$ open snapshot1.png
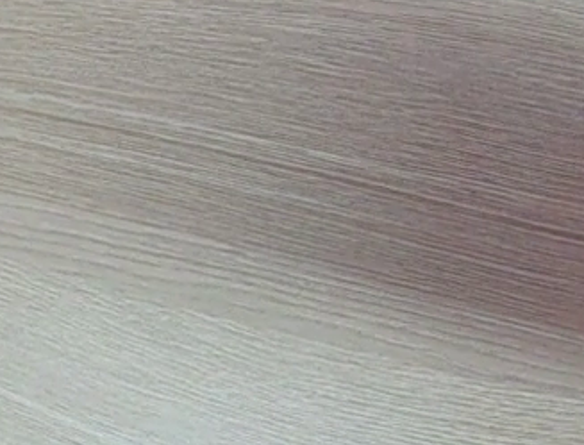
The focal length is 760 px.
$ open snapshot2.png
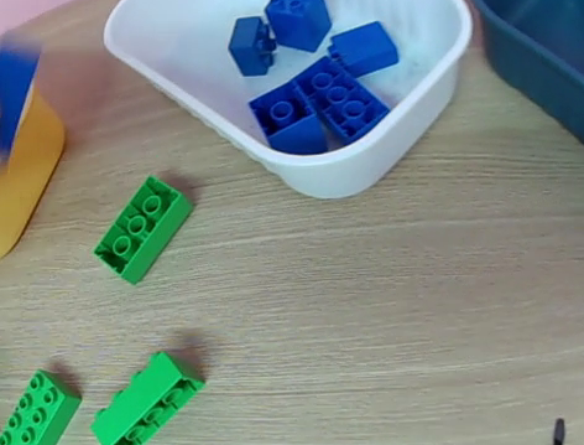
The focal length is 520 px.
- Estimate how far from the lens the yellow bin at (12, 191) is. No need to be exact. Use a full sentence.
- The estimated depth of the yellow bin at (12, 191) from the camera is 35 cm.
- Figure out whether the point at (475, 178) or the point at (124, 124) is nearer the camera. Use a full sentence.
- Of the point at (124, 124) and the point at (475, 178), the lower depth value goes to the point at (475, 178).
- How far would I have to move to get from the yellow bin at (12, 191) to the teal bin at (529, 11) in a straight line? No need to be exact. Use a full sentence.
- In the real scene, the yellow bin at (12, 191) and the teal bin at (529, 11) are separated by 41 cm, point to point.
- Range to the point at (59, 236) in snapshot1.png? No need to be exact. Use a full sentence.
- The camera sees the point at (59, 236) in snapshot1.png at a depth of 25 cm.
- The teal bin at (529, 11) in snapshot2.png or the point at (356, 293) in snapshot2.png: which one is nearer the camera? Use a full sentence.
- In the comparison between the teal bin at (529, 11) in snapshot2.png and the point at (356, 293) in snapshot2.png, the closer to the camera is the point at (356, 293) in snapshot2.png.
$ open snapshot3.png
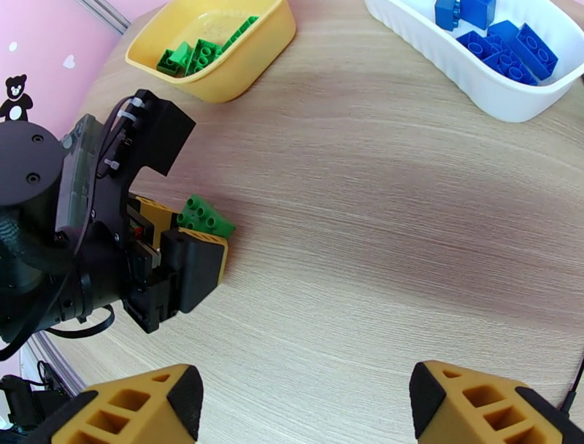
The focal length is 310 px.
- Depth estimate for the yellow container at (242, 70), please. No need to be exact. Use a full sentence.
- In this image, the depth of the yellow container at (242, 70) is roughly 26 cm.
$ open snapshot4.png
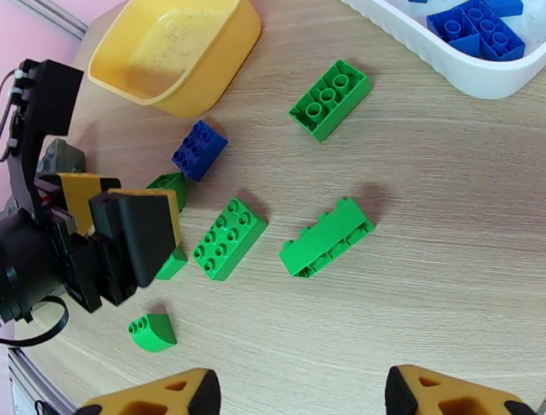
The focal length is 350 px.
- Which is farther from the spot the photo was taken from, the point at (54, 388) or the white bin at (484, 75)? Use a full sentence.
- From the camera's viewpoint, the farther of the point at (54, 388) and the white bin at (484, 75) is the point at (54, 388).
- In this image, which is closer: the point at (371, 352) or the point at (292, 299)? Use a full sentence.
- Of the point at (292, 299) and the point at (371, 352), the one nearer the lens is the point at (371, 352).
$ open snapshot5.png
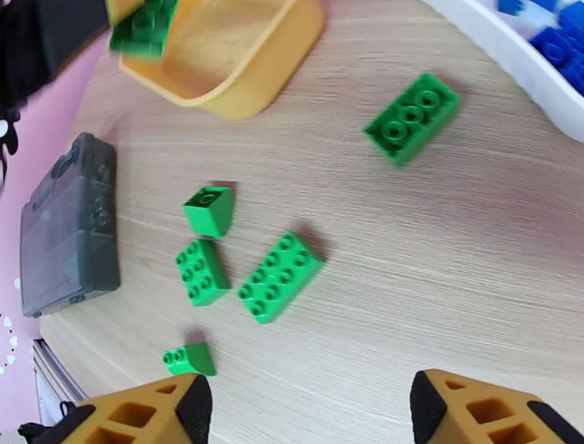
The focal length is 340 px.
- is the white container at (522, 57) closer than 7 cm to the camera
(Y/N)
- N
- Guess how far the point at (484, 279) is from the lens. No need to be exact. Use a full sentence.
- The distance from the camera to the point at (484, 279) comes out to 18 cm.
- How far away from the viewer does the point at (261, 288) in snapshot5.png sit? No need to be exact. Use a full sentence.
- The point at (261, 288) in snapshot5.png is at a depth of 24 cm.
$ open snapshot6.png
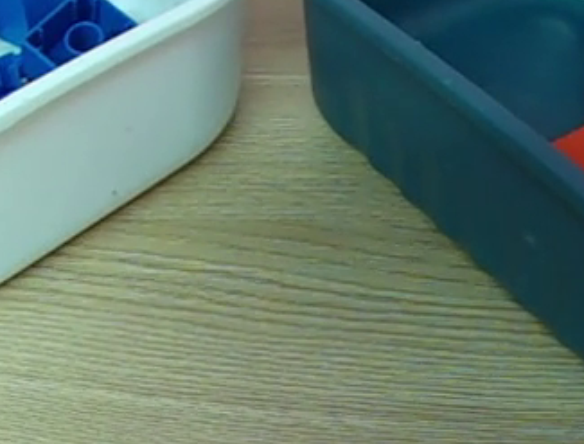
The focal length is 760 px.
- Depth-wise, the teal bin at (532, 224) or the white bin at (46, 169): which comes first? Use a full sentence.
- The teal bin at (532, 224) and the white bin at (46, 169) differ in depth, and the closer of them is the teal bin.
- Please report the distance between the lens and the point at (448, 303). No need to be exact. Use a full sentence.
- The camera is separated from the point at (448, 303) by 20 cm.
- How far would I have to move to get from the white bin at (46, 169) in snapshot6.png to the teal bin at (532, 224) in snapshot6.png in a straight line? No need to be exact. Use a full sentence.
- Going straight from the white bin at (46, 169) in snapshot6.png to the teal bin at (532, 224) in snapshot6.png covers 12 cm.
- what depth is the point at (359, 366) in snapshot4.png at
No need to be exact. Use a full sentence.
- The point at (359, 366) in snapshot4.png has a depth from the camera of 22 cm.
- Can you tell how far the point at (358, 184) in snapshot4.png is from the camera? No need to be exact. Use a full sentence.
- The estimated depth of the point at (358, 184) in snapshot4.png from the camera is 26 cm.
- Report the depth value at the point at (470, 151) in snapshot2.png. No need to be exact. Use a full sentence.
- The distance from the camera to the point at (470, 151) in snapshot2.png is 31 cm.
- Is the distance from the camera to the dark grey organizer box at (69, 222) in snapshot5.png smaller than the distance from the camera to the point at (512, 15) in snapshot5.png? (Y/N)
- N
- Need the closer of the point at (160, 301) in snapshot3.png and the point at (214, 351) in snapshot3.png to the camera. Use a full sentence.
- The point at (160, 301) in snapshot3.png and the point at (214, 351) in snapshot3.png differ in depth, and the closer of them is the point at (160, 301) in snapshot3.png.
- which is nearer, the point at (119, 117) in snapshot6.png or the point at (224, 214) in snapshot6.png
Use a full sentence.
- The nearer to the camera, of the point at (119, 117) in snapshot6.png and the point at (224, 214) in snapshot6.png, is the point at (119, 117) in snapshot6.png.
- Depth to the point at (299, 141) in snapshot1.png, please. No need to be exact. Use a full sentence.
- From the lens, the point at (299, 141) in snapshot1.png is about 24 cm away.
